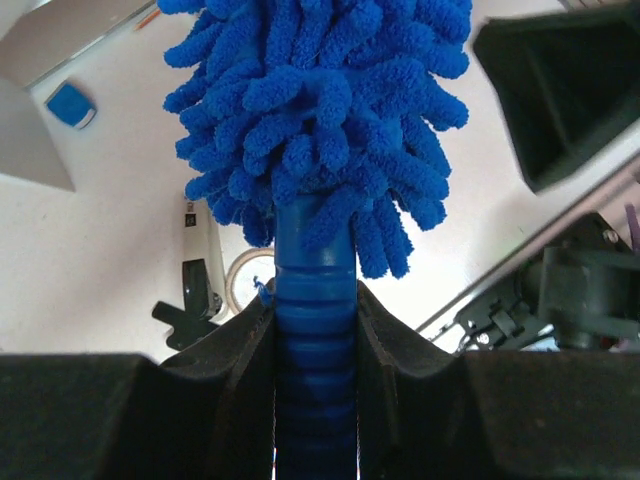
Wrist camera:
**Question:** Give me the range from the camera to the spot at pixel column 56, row 283. [cm] Just the number.
**Answer:** 49

**Question:** Checking: how far is the spot at pixel column 383, row 192 from my camera right now in cm? Just the number.
**Answer:** 10

**Question:** From where the camera stands, is the spot at pixel column 69, row 321 or the spot at pixel column 308, row 231 closer?
**Answer:** spot at pixel column 308, row 231

**Question:** Where along the depth axis is the spot at pixel column 569, row 143, counting from the camera in cm? Just the number.
**Answer:** 13

